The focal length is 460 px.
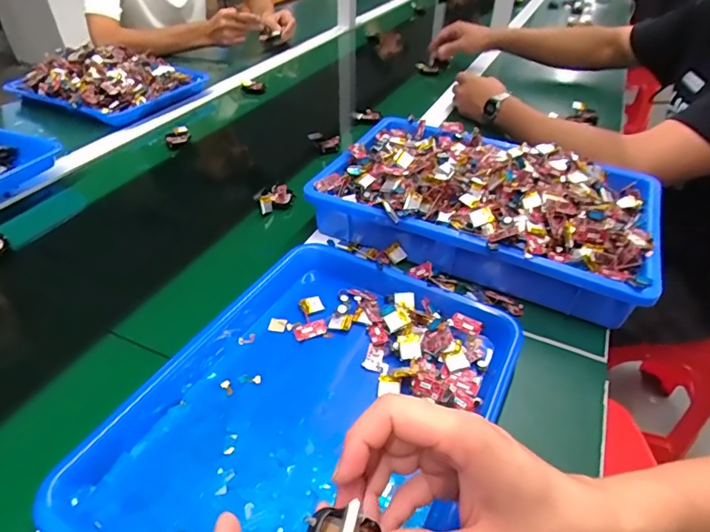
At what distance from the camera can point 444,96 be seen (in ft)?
2.938

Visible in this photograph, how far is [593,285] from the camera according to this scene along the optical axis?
425 millimetres

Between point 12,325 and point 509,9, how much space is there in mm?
1454

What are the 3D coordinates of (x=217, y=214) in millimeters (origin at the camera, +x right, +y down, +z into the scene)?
(-471, -176, 1582)

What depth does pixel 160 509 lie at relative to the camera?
31.4 cm

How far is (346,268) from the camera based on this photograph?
491 millimetres

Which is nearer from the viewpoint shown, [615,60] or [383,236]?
[383,236]

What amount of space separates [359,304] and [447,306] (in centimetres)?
8.7

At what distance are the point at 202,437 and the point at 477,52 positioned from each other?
1.005m

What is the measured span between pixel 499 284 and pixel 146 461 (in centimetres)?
36.2

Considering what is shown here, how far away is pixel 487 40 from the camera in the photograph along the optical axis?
1012 mm

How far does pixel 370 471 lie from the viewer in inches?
9.65

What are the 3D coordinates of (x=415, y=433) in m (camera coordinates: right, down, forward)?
(0.029, 0.080, 0.220)

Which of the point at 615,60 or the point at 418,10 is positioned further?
the point at 418,10

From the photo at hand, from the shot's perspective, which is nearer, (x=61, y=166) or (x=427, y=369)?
(x=427, y=369)

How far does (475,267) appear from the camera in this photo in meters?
0.485

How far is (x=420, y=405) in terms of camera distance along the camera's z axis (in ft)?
0.743

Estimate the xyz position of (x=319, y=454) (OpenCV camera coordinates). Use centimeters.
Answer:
(-2.6, 14.1, 34.5)

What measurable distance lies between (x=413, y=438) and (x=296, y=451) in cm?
15.5

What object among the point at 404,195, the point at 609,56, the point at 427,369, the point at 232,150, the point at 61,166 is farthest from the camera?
the point at 232,150

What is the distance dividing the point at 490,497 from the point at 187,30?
1.145 meters

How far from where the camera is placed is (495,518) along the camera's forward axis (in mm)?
208

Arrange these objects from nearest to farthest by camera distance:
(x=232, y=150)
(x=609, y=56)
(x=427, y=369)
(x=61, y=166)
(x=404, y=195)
(x=427, y=369)
(x=404, y=195)
(x=61, y=166)
(x=609, y=56)
(x=232, y=150)
